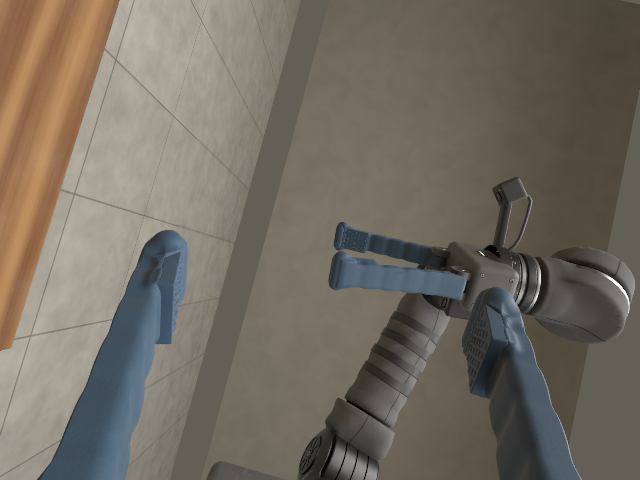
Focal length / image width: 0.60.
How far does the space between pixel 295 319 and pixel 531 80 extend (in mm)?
4979

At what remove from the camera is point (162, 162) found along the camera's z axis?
90.03 inches

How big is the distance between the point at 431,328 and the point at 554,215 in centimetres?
595.0

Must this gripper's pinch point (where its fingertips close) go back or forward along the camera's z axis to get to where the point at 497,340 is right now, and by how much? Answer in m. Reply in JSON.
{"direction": "back", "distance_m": 0.039}

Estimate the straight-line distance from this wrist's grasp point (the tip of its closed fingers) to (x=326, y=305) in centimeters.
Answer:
559.5

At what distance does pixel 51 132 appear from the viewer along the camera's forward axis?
0.359 meters

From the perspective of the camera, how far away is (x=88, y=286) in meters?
1.886

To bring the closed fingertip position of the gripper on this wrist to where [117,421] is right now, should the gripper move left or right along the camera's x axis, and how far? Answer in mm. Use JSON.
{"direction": "left", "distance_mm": 47}

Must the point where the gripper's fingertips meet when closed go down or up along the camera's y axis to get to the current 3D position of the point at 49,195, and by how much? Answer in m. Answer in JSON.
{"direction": "up", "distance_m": 0.065}

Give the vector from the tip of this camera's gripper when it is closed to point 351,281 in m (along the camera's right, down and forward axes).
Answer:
(0.023, 0.014, 0.170)

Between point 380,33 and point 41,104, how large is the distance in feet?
21.494

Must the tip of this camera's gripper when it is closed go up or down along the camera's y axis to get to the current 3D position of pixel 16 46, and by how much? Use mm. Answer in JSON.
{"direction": "up", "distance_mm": 172}

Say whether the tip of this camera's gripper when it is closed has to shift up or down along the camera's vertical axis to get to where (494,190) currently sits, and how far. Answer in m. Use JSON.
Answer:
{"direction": "up", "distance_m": 0.074}

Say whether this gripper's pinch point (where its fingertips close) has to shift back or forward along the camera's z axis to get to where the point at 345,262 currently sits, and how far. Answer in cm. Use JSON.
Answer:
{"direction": "forward", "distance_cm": 16.4}

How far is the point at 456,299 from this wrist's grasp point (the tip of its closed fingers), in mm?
235

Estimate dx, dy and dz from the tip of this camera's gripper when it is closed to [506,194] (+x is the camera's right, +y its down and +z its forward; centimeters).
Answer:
(18.2, -6.8, 21.8)

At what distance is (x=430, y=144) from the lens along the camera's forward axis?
229.96 inches

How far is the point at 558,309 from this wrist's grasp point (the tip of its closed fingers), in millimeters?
310

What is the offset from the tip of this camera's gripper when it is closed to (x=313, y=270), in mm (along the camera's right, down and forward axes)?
(-99, 423, 5569)

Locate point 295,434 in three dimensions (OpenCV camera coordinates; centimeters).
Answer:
(-34.6, 274.5, 555.1)
